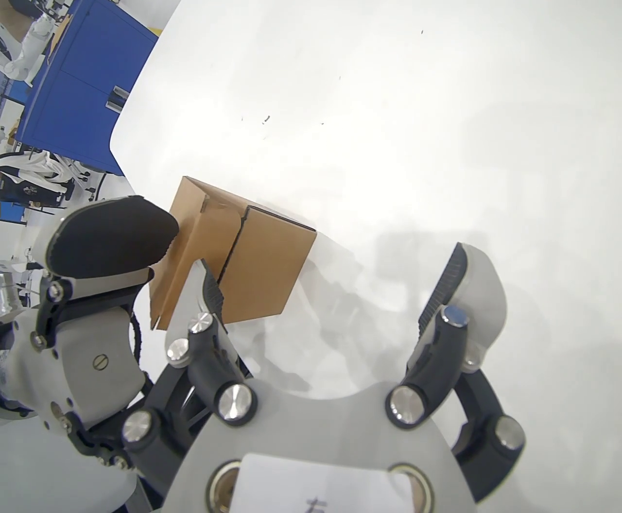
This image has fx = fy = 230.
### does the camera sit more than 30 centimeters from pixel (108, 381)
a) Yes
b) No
b

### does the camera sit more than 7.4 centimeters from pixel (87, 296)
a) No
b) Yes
b

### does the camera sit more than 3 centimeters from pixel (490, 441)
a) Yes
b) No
a

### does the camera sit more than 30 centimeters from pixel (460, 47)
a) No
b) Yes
a

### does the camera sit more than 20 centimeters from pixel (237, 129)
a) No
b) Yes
b

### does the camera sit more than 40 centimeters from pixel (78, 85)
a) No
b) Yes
b

